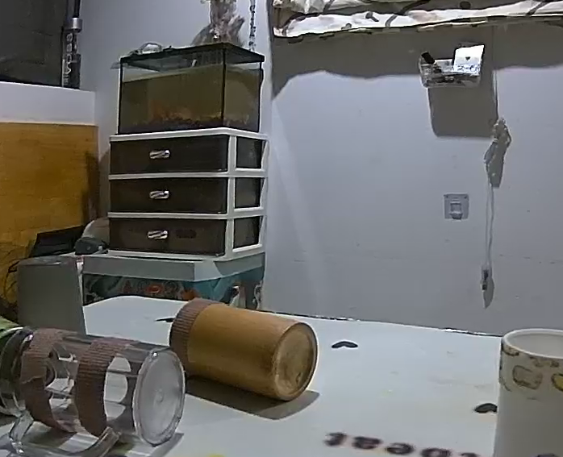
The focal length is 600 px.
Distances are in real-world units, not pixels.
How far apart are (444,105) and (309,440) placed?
40.56 inches

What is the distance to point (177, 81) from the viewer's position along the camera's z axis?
4.541 feet

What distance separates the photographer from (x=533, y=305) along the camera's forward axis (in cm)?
123.0

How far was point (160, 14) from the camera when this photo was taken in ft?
5.204

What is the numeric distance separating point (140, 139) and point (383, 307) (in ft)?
2.262

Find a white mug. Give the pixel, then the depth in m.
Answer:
[548,417], 0.286 m

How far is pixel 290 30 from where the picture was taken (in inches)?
54.71

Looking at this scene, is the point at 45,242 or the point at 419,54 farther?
the point at 45,242

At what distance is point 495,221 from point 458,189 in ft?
0.358

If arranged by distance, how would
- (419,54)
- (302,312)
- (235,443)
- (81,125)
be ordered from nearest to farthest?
(235,443) < (419,54) < (302,312) < (81,125)

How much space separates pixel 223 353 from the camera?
0.506 metres

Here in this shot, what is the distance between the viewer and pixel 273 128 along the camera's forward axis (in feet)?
4.833

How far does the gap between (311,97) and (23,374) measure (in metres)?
1.129

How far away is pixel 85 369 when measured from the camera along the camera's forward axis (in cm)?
39.2

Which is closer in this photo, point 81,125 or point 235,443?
point 235,443

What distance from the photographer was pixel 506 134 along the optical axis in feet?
4.052

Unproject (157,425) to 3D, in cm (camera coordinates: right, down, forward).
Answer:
(-9.0, 13.8, 40.7)

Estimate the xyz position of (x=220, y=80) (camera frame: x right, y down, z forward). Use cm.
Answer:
(-13.9, -33.5, 132.2)
